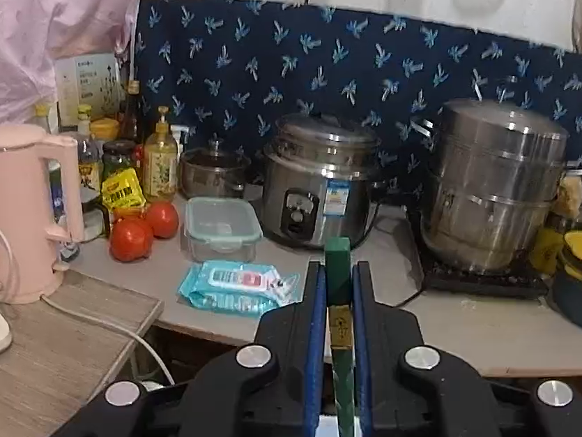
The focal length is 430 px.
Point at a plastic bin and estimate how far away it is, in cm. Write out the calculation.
Pixel: (219, 230)
Opposite edges: (184, 230), (261, 230)
Span in the image = 261 - 184 = 77 px
True span ≈ 14.9 cm
Depth = focal length * true span / span in the image = 430 * 14.9 / 77 = 83.2 cm
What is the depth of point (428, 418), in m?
0.064
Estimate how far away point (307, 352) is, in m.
0.081
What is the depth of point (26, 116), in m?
0.723
